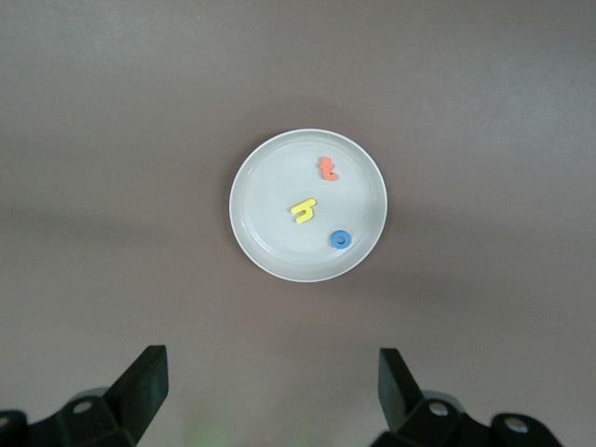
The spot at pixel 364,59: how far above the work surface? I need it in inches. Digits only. 0.0
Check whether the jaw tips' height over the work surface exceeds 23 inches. No
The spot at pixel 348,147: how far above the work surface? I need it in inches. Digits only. 0.7
